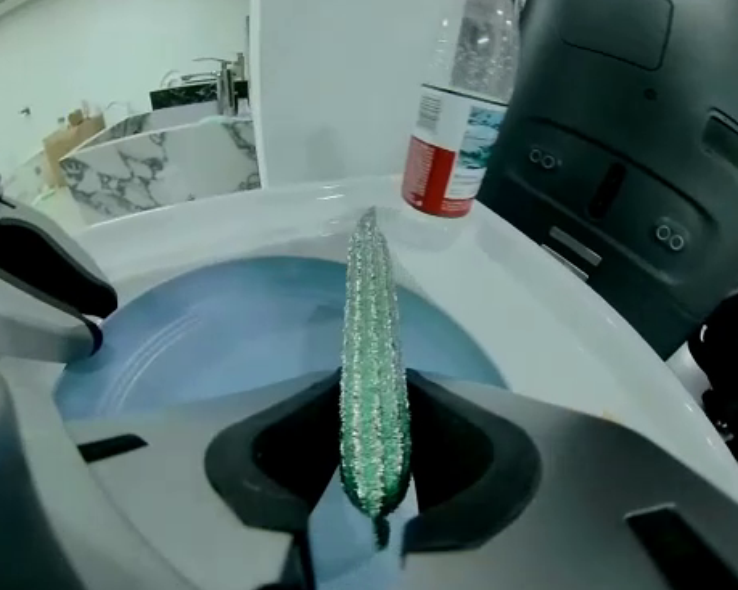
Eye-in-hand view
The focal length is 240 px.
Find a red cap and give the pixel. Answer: No red cap in view, so I can't say.
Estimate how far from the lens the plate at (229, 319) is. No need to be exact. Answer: 15 centimetres
